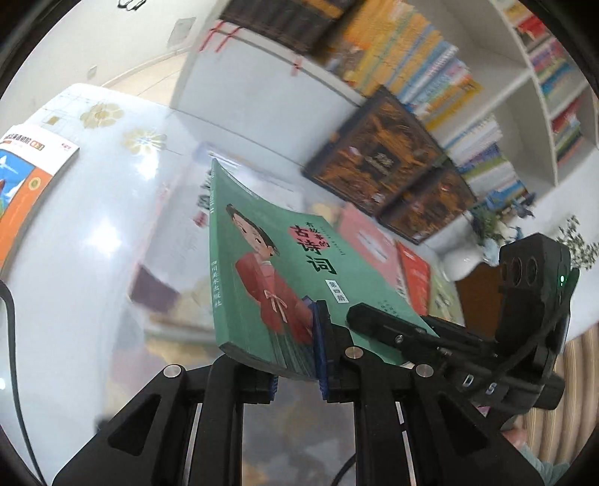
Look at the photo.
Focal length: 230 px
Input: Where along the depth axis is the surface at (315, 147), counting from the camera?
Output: I'd say 41.4 cm.
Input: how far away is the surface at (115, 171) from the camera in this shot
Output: Somewhere near 21.2 cm.
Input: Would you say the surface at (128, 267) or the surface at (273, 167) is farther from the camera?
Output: The surface at (273, 167) sits farther back.
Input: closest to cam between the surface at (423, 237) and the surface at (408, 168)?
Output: The surface at (408, 168), I think.
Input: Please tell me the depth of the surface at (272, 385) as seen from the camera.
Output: Looks like 7.2 cm.
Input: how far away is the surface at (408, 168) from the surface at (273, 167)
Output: Straight line: 26.5 cm.
